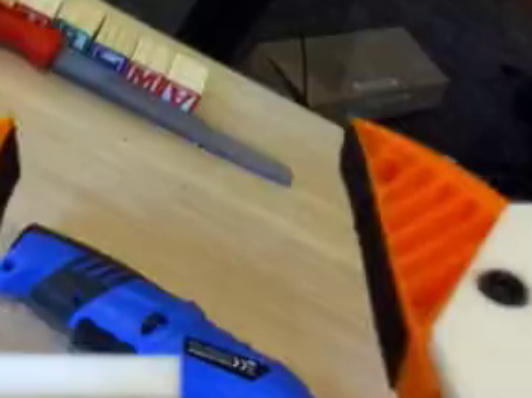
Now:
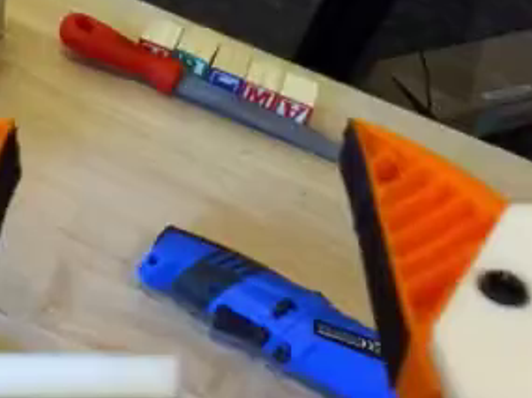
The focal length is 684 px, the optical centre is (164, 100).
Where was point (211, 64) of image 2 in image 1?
[94, 38]
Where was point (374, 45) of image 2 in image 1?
[256, 29]
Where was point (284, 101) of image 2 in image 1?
[171, 86]
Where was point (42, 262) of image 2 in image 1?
out of view
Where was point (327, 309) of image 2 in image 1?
[201, 322]
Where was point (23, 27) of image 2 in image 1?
out of view
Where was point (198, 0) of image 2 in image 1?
out of view
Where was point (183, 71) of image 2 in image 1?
[62, 44]
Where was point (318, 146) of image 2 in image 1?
[202, 137]
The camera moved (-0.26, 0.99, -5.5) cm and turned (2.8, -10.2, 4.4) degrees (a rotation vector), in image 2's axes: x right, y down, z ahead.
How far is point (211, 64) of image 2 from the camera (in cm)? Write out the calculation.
In image 1: (94, 38)
Lens distortion: small
Without the rotation = (94, 38) rotated by (-2.8, 10.2, -4.4) degrees = (213, 73)
Shift in y = 73 - 64 = 9 px, too small to triangulate
Estimated depth ≈ 55.5 cm
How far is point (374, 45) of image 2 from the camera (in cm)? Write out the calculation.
In image 1: (256, 29)
Lens distortion: small
Without the rotation = (256, 29) rotated by (-2.8, 10.2, -4.4) degrees = (379, 49)
Shift in x = 379 - 374 = 5 px, too small to triangulate
Estimated depth ≈ 208.9 cm
